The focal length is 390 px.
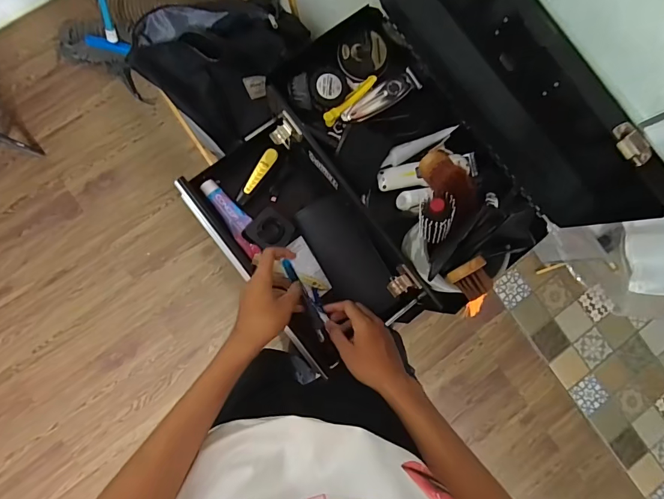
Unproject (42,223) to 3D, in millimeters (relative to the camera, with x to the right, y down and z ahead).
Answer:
(-1088, -98, 1484)

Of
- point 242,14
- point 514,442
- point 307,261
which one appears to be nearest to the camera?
point 307,261

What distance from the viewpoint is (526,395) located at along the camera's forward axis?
1.532 metres

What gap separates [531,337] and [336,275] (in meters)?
1.177

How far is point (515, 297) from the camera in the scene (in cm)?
154.4

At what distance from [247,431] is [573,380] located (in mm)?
1555

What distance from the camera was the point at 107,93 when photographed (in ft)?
5.055

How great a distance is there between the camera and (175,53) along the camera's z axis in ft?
2.978

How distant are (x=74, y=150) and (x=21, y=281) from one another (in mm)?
522

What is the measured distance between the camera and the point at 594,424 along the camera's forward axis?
1537 millimetres

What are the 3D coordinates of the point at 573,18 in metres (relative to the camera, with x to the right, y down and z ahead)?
(0.274, -0.261, 0.447)

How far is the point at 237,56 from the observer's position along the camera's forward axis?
0.943 m

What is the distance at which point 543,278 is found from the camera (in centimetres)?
153.9

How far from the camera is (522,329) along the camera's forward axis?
154.0 cm

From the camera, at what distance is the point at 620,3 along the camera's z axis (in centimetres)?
39.6

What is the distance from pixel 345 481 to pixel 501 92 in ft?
1.851

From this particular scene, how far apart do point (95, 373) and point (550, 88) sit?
1.608 metres

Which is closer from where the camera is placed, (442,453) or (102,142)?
(442,453)

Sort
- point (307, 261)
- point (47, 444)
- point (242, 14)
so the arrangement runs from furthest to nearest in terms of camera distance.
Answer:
1. point (47, 444)
2. point (242, 14)
3. point (307, 261)

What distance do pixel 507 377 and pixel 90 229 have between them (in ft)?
5.611

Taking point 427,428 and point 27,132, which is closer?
point 427,428

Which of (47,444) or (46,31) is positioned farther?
(46,31)

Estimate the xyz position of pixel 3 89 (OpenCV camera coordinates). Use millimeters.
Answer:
(-1246, -605, 1497)
